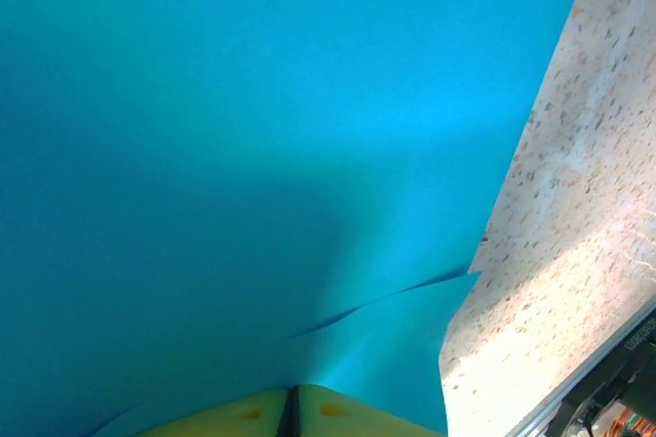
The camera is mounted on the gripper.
[INFO] TCP line-up move for the paper located at (198,194): left: 1 cm / up: 5 cm
